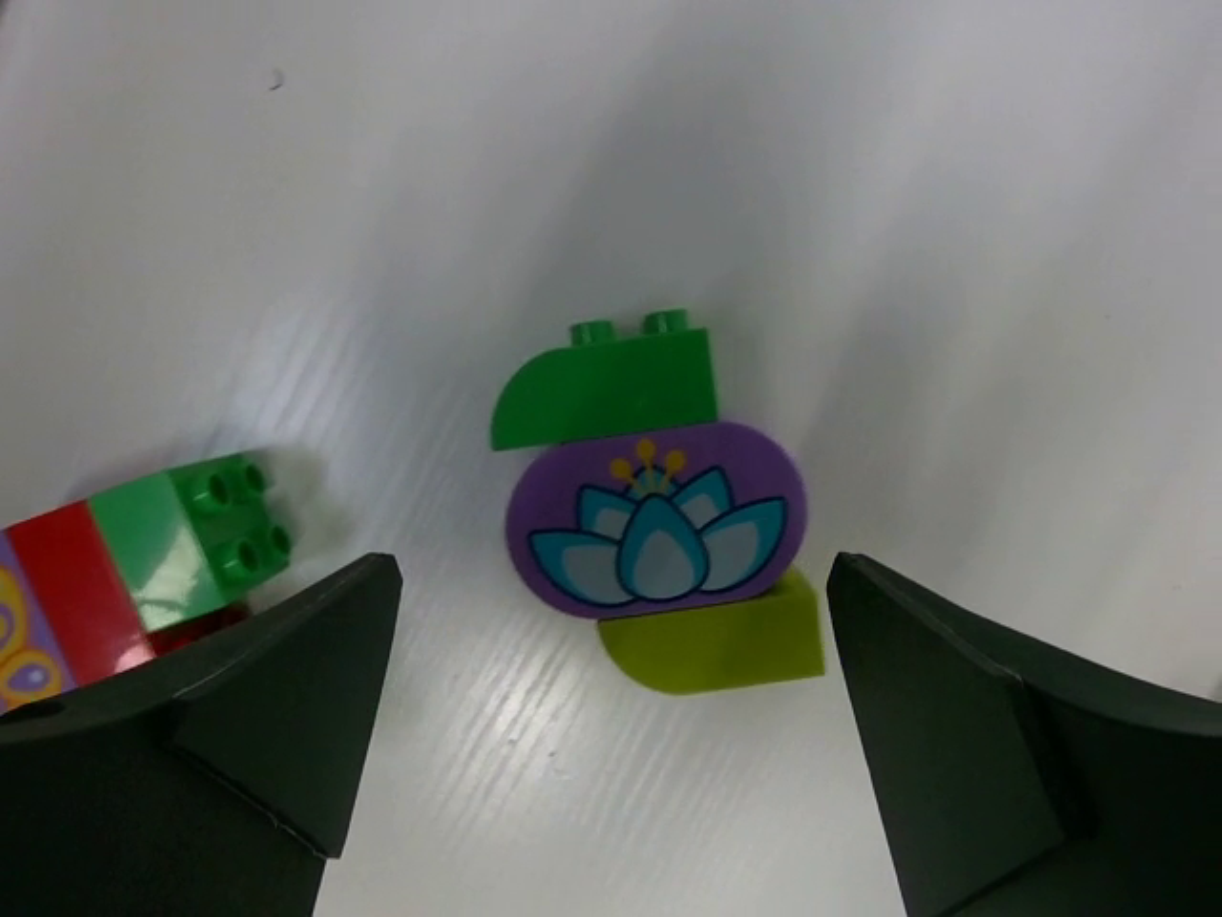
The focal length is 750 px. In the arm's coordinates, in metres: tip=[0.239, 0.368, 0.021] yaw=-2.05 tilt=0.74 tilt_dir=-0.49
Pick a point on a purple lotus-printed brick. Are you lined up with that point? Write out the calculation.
Purple lotus-printed brick: pixel (663, 520)
Spot straight below the gripper: (610, 567)
Gap right in the image ≈ 0.011 m
Gap up in the image ≈ 0.010 m
Image right, in the arm's axes = (cos(yaw), sin(yaw)) = (cos(-2.05), sin(-2.05)) = (-0.461, -0.887)
Image up, in the arm's axes = (-sin(yaw), cos(yaw)) = (0.887, -0.461)
Move = gap right × image right + gap up × image up = 0.011 × (-0.461, -0.887) + 0.010 × (0.887, -0.461) = (0.004, -0.014) m
Goal = tip + move = (0.239, 0.368) + (0.004, -0.014) = (0.243, 0.354) m
Distance to move = √(0.004² + (-0.014)²) = 0.015 m
Lined up (within 0.02 m)? 0.015 < 0.02, so yes
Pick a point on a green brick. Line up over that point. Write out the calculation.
Green brick: pixel (193, 535)
Spot straight below the gripper: (610, 567)
Gap right in the image ≈ -0.088 m
Gap up in the image ≈ 0.006 m
Image right, in the arm's axes = (cos(yaw), sin(yaw)) = (cos(-2.05), sin(-2.05)) = (-0.461, -0.887)
Image up, in the arm's axes = (-sin(yaw), cos(yaw)) = (0.887, -0.461)
Move = gap right × image right + gap up × image up = -0.088 × (-0.461, -0.887) + 0.006 × (0.887, -0.461) = (0.046, 0.075) m
Goal = tip + move = (0.239, 0.368) + (0.046, 0.075) = (0.285, 0.443) m
Distance to move = √(0.046² + 0.075²) = 0.088 m
Lined up already (within 0.02 m)? 0.088 ≥ 0.02, so no
